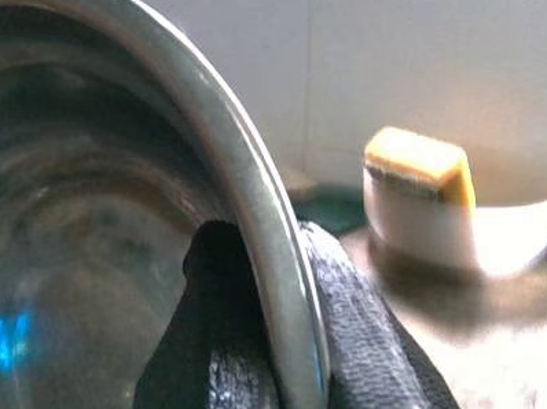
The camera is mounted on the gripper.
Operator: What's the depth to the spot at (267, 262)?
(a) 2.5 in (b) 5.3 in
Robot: (a)
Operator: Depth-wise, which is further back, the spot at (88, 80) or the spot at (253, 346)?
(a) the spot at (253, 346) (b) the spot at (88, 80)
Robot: (b)
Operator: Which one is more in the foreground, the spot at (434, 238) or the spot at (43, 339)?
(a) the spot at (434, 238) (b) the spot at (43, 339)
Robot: (b)
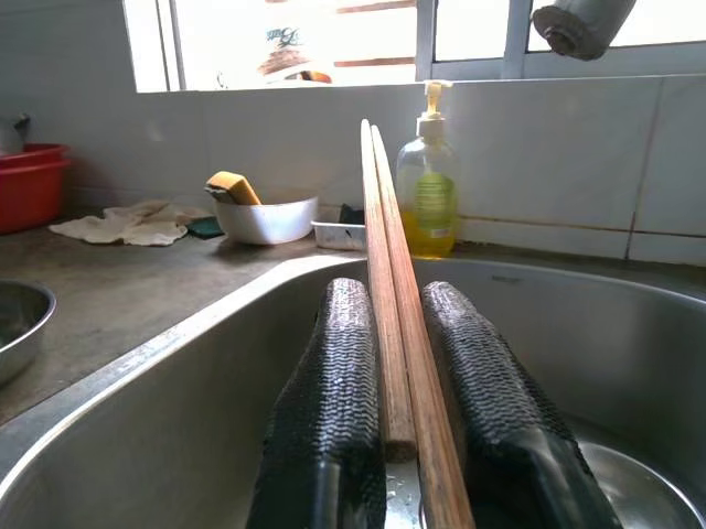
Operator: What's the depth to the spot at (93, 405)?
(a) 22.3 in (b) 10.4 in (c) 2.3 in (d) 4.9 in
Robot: (b)
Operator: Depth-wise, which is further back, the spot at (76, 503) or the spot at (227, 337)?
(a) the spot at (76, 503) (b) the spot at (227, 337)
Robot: (b)
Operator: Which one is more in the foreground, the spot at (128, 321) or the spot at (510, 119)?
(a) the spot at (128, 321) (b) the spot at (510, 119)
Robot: (a)
